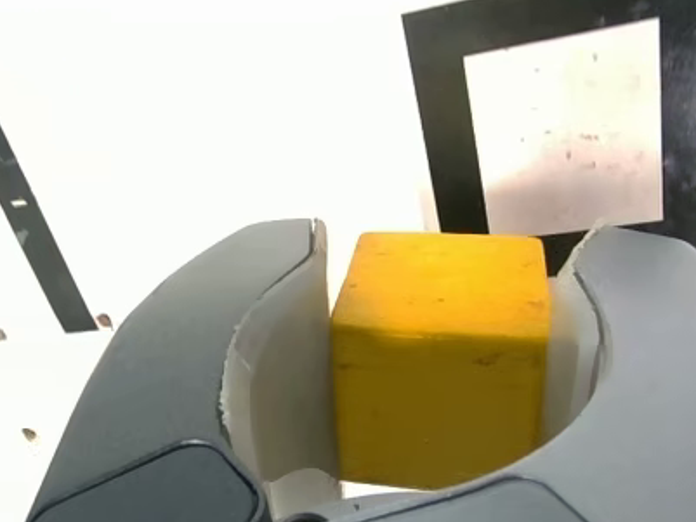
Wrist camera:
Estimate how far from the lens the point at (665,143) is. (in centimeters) 23.3
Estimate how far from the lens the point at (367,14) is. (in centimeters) 23.1
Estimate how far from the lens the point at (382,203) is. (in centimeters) 26.3
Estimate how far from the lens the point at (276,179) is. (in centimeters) 26.6
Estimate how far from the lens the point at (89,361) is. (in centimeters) 33.1
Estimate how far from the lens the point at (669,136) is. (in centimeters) 23.1
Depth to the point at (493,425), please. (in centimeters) 11.8
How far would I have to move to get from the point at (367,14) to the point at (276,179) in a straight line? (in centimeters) 7.1
